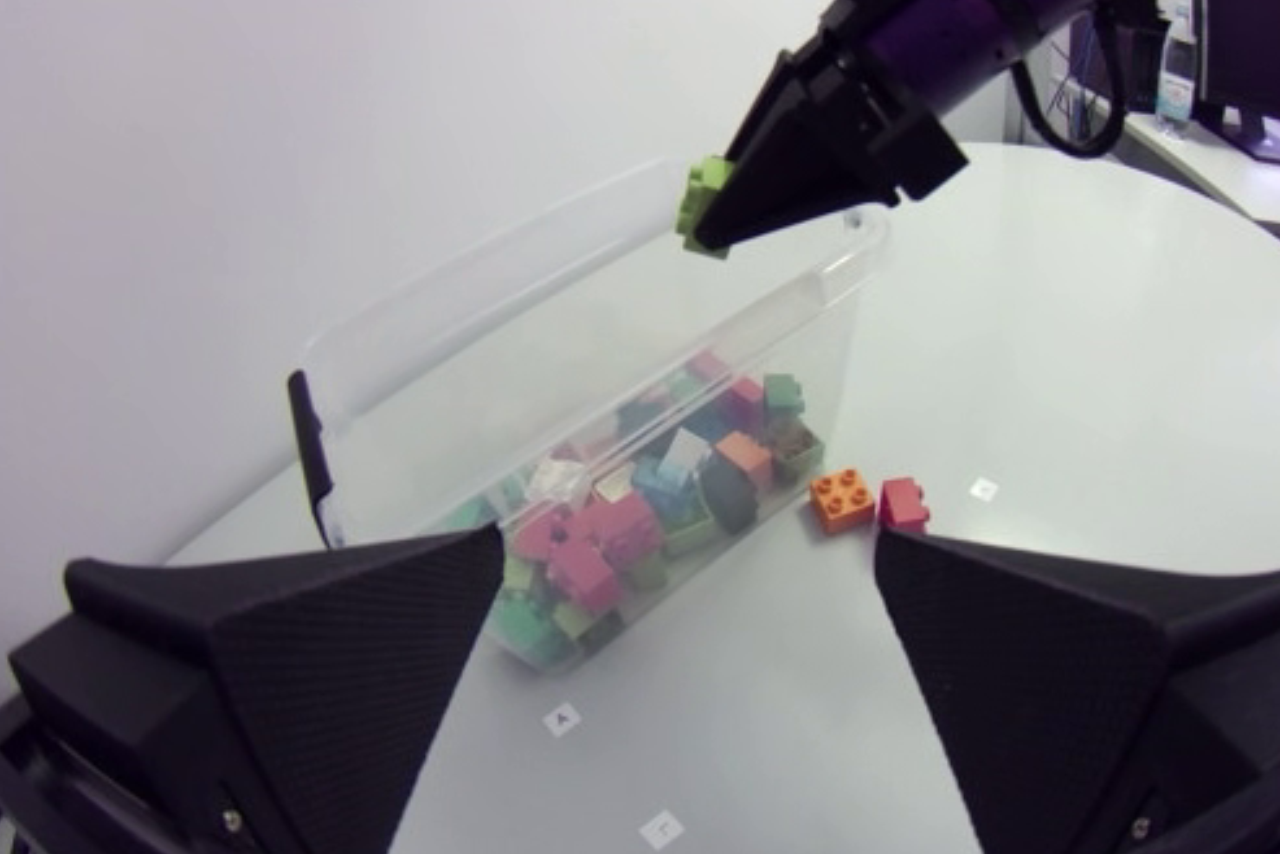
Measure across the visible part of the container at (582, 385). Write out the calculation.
True span ~ 22.4 cm
Edges: (517, 230), (710, 556)
Span in the image = sqrt((710 - 517)**2 + (556 - 230)**2) = 379 px
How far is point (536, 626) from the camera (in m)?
0.26
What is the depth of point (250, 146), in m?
0.35
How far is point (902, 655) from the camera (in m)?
0.28
